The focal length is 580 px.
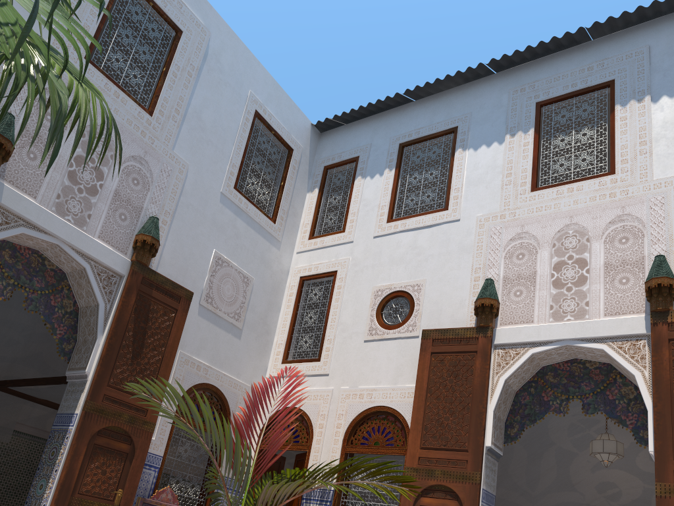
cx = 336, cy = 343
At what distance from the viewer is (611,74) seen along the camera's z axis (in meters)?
4.83

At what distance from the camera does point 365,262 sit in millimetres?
5555

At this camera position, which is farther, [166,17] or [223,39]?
[223,39]

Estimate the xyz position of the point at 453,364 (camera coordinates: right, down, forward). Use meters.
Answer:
(0.90, 0.15, 4.49)

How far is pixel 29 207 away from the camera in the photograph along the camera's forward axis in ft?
12.6

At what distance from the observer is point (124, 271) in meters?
4.41

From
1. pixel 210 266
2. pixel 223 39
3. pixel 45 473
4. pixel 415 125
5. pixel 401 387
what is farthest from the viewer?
pixel 415 125

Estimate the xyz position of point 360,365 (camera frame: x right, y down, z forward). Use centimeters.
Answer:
(21, 19, 510)

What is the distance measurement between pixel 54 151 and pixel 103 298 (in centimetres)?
178

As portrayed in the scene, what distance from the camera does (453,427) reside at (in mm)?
4280

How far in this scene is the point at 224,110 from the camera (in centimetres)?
547

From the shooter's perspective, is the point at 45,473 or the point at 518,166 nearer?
the point at 45,473

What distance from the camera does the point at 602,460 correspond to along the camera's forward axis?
5.01 m

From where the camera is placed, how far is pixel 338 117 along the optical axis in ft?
21.4

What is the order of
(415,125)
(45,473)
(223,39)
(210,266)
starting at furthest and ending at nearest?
(415,125) → (223,39) → (210,266) → (45,473)

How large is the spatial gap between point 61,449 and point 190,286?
1700mm

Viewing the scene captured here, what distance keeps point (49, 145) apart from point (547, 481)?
5.49 meters

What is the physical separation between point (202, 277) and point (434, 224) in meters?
2.15

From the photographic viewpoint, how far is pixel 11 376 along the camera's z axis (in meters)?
6.37

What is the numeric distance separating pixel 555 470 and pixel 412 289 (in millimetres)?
2623

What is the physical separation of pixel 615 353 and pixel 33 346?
5.99 metres

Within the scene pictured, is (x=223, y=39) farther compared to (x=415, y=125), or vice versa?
(x=415, y=125)

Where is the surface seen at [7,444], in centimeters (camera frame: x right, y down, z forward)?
(-359, 109, 628)
